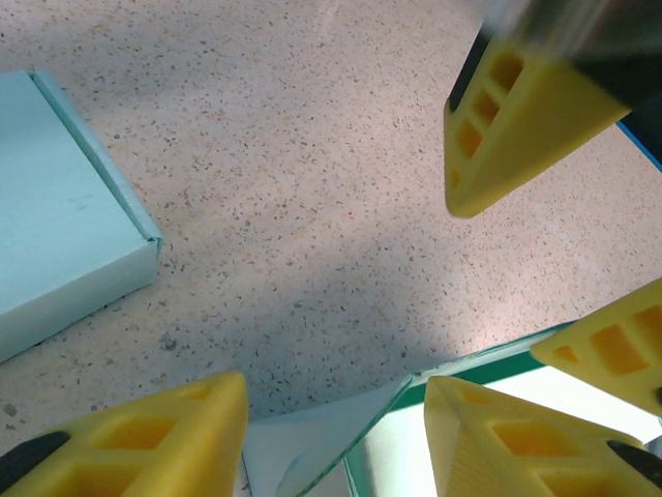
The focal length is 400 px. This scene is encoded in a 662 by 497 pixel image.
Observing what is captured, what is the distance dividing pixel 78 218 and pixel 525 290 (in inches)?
12.38

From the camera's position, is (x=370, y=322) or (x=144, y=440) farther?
(x=370, y=322)

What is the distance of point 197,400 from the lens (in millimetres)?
76

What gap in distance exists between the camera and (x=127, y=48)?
0.863ft

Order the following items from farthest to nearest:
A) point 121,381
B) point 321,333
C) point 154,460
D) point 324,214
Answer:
point 324,214 > point 321,333 > point 121,381 > point 154,460

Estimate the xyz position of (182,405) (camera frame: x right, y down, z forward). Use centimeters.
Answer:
(-2.7, 2.9, 7.4)

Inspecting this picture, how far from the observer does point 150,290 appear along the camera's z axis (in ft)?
0.669

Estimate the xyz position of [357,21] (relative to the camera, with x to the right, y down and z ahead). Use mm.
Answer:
(26, -225, 397)

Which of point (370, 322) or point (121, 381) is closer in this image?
point (121, 381)

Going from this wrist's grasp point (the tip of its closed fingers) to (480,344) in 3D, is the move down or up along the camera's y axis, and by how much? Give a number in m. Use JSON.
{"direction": "down", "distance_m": 0.034}

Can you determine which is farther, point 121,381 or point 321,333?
point 321,333

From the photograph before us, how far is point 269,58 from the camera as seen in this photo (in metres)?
0.318

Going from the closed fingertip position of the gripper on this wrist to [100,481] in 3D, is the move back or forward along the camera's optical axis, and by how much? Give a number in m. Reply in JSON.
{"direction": "back", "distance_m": 0.034}

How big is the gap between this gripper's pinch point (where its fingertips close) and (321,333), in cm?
14.2

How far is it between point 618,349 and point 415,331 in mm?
173

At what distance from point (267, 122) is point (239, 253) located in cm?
10.7

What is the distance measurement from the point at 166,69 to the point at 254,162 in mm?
87

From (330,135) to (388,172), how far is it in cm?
5.4

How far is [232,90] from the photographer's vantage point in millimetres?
286

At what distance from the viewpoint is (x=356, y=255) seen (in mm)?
270

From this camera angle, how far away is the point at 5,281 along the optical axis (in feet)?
0.468

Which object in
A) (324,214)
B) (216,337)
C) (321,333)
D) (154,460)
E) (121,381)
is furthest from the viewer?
(324,214)

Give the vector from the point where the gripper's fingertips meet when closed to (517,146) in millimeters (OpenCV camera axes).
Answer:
(55, -65, 28)

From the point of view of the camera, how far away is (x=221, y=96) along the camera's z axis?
0.279 metres

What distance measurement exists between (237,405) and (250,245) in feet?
0.525

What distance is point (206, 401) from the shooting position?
0.247ft

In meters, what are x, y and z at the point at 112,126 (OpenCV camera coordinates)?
(-0.128, -0.071, 0.234)
